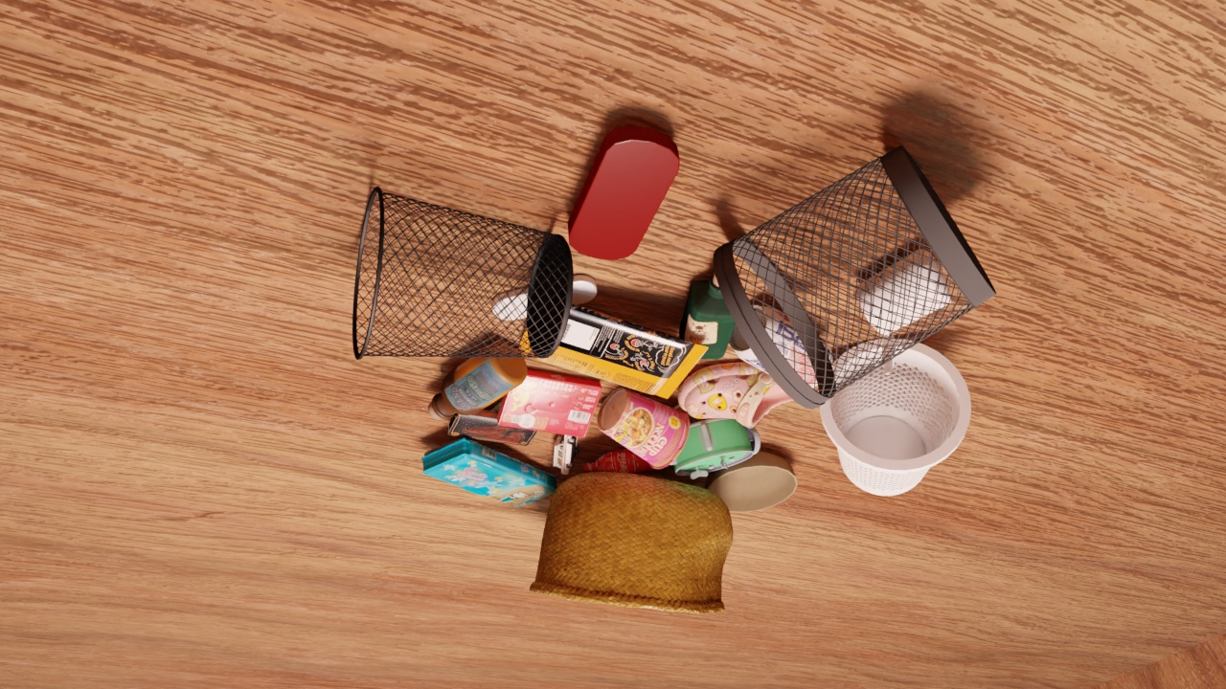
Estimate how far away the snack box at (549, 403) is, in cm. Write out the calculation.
Edge pixels: (505, 396), (596, 410)
Real size across the view ≈ 13.0 cm
Size in pixels = sqrt((596 - 505)^2 + (410 - 396)^2) = 92 px
Focal length ≈ 880 px
Depth = focal length * real size / size in pixels = 880 * 13.0 / 92 = 124.3 cm
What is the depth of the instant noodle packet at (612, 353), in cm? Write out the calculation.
Edge pixels: (537, 361), (706, 347)
Real size across the view ≈ 22.2 cm
Size in pixels = sqrt((706 - 537)^2 + (361 - 347)^2) = 170 px
Depth = focal length * real size / size in pixels = 880 * 22.2 / 170 = 114.9 cm
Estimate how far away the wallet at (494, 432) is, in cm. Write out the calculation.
Edge pixels: (449, 420), (535, 432)
Real size across the view ≈ 12.7 cm
Size in pixels = sqrt((535 - 449)^2 + (432 - 420)^2) = 87 px
Depth = focal length * real size / size in pixels = 880 * 12.7 / 87 = 128.5 cm
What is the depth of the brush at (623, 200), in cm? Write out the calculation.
Edge pixels: (652, 127), (594, 258)
Real size across the view ≈ 15.6 cm
Size in pixels = sqrt((652 - 594)^2 + (258 - 127)^2) = 143 px
Depth = focal length * real size / size in pixels = 880 * 15.6 / 143 = 96.0 cm
